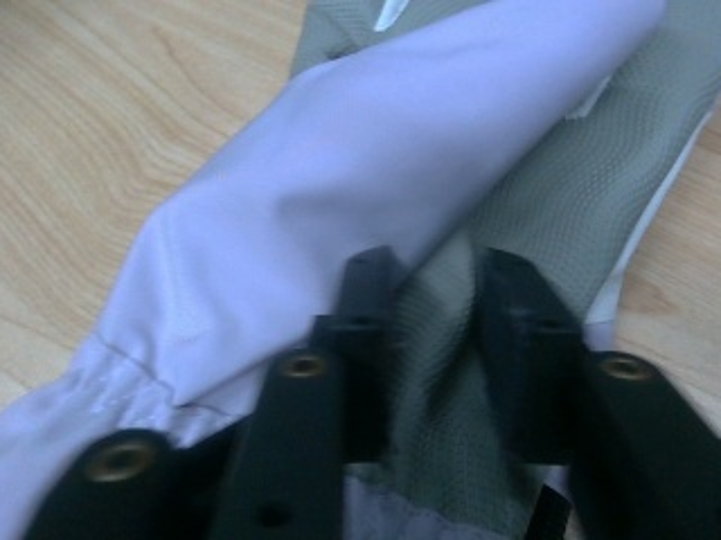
I want to know how far point (57, 349) is from the camera. Tell me briefly.
It's 12.9 cm away.

I want to know how far point (562, 419) is from the camera. Tell me briefly.
It's 7.4 cm away.

I want to know how far point (147, 275) is from the camera. Tell me briefly.
It's 9.2 cm away.

